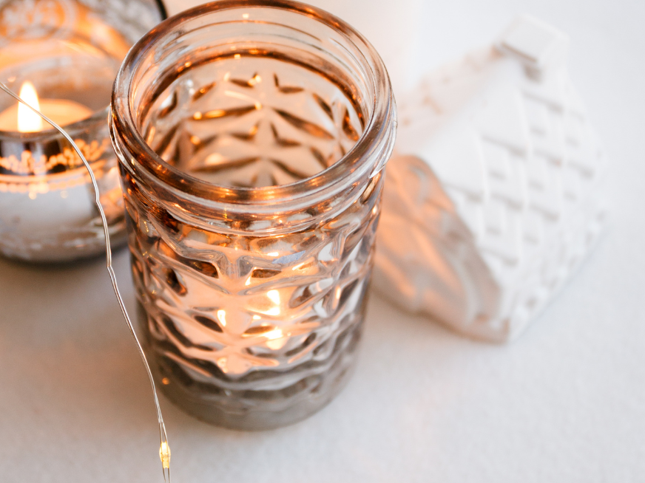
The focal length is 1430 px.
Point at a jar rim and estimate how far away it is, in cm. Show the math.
Pixel: (253, 195)
Edge pixels: (111, 114), (394, 121)
Apparent size = √((394 − 111)² + (121 − 114)²) = 283 px
Real size ≈ 6.5 cm
Distance from the camera = focal length × real size / apparent size = 1430 × 6.5 / 283 = 32.8 cm
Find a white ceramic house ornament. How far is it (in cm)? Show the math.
Pixel: (492, 187)
Edge pixels: (456, 329), (532, 18)
Apparent size = √((532 − 456)² + (329 − 18)²) = 320 px
Real size ≈ 8.8 cm
Distance from the camera = focal length × real size / apparent size = 1430 × 8.8 / 320 = 39.3 cm
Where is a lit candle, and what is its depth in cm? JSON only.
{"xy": [34, 120], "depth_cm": 40.3}
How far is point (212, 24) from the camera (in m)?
0.357
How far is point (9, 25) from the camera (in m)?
0.429
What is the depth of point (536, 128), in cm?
39.5
